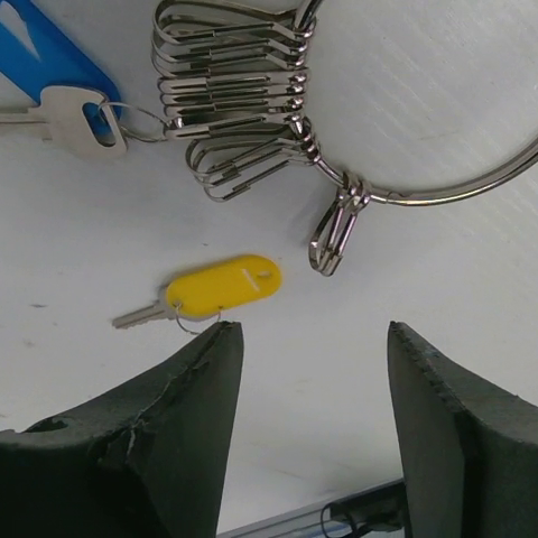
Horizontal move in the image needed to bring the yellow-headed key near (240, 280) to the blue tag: left.
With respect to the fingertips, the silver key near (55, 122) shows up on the left side of the frame.
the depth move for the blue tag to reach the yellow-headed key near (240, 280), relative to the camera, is farther
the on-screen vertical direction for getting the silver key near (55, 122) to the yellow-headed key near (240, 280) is down
